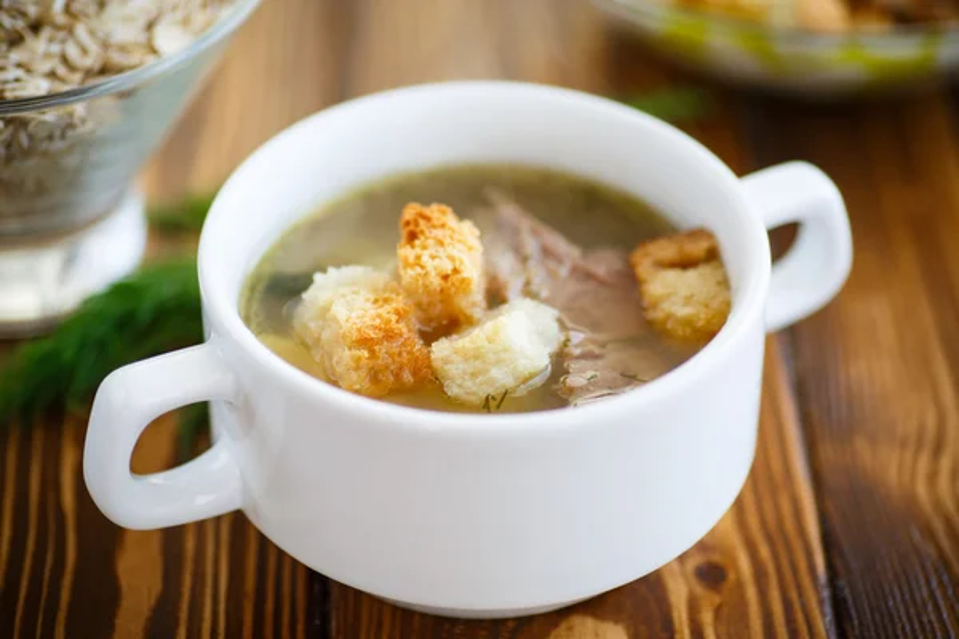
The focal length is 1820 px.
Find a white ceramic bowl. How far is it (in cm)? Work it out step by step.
Pixel: (469, 465)
Opposite edges: (91, 478), (846, 273)
Size in the image = sqrt((846 - 91)**2 + (478 - 273)**2) = 782 px
Physical size ~ 14.9 cm
Distance from the camera = focal length * physical size / size in the image = 1820 * 14.9 / 782 = 34.7 cm
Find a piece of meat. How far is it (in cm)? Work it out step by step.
Pixel: (577, 301)
Opposite edges: (494, 197), (644, 381)
Size in the image = sqrt((644 - 494)**2 + (381 - 197)**2) = 237 px
Physical size ~ 5.2 cm
Distance from the camera = focal length * physical size / size in the image = 1820 * 5.2 / 237 = 39.9 cm
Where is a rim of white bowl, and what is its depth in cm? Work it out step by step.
Pixel: (496, 420)
Opposite edges: (203, 286), (764, 286)
Size in the image = 764 - 203 = 561 px
Physical size ~ 10.3 cm
Distance from the camera = focal length * physical size / size in the image = 1820 * 10.3 / 561 = 33.4 cm
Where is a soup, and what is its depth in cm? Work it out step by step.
Pixel: (504, 294)
Opposite edges: (245, 289), (724, 289)
Size in the image = 724 - 245 = 479 px
Physical size ~ 10.2 cm
Distance from the camera = focal length * physical size / size in the image = 1820 * 10.2 / 479 = 38.8 cm
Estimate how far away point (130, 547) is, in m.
0.394
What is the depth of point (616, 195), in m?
0.419
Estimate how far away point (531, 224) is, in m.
0.413
